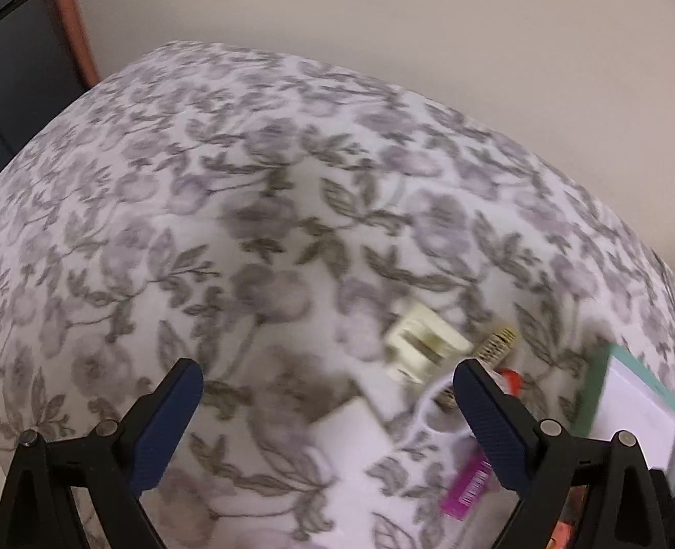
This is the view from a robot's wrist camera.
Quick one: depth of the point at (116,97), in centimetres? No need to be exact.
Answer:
39 cm
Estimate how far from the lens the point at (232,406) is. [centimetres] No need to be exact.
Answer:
20 cm
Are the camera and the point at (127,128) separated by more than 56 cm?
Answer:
nope
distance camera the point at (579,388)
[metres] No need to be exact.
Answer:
0.20 m
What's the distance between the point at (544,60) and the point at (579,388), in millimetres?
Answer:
354 mm
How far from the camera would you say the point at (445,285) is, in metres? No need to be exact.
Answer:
0.24 m
